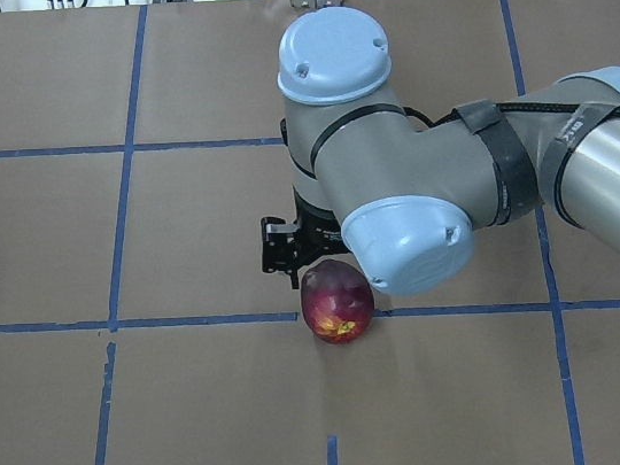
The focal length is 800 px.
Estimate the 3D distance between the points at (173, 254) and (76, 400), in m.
0.200
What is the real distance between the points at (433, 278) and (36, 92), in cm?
72.0
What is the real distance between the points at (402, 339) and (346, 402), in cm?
9.4
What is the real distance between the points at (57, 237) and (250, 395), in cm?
30.9
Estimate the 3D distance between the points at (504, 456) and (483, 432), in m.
0.033
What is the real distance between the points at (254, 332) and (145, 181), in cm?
24.8
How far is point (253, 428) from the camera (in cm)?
83.5
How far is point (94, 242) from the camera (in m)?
0.943
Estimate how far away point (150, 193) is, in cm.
96.1
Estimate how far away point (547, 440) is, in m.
0.814
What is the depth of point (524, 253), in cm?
90.4
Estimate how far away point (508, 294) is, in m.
0.882
